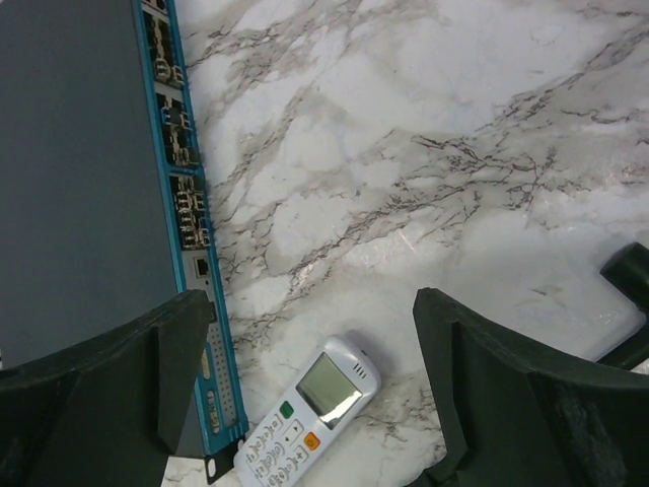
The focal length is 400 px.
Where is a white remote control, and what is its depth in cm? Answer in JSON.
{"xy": [339, 380], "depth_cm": 25.2}
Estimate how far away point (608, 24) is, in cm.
19.5
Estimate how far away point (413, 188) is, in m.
0.25
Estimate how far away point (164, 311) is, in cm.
11.5
